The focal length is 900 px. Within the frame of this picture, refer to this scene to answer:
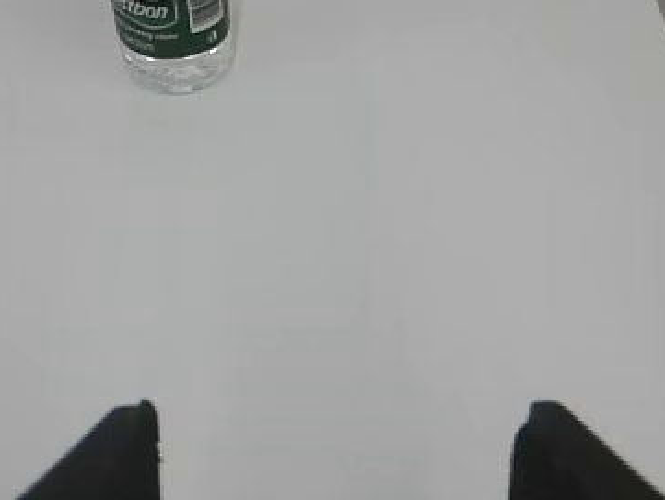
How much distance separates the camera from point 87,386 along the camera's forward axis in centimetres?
35.6

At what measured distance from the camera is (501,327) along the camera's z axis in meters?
0.379

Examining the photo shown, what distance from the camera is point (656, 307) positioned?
1.270 feet

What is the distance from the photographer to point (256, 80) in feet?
1.530

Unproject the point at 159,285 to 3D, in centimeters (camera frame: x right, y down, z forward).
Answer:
(-7.4, 1.5, 38.7)

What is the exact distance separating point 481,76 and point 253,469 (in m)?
0.245

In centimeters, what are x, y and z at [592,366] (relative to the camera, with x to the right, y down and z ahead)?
(10.6, 4.7, 36.8)

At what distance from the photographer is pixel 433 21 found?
1.639 ft

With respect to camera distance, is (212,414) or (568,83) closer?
(212,414)

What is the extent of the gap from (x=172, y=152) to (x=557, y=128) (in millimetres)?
191

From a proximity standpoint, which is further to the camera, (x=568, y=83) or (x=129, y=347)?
(x=568, y=83)

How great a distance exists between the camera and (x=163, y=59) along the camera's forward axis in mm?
435

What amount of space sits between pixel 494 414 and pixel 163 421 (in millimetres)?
129

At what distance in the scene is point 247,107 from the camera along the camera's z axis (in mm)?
454

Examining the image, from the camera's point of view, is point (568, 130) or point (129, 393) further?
point (568, 130)

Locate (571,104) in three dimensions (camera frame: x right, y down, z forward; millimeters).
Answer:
(123, -75, 463)

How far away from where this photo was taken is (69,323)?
0.373 m

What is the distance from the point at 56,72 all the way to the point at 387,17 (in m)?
0.180

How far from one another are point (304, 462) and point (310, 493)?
0.040 ft

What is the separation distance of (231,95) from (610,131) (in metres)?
0.192

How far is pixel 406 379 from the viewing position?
36.2 centimetres
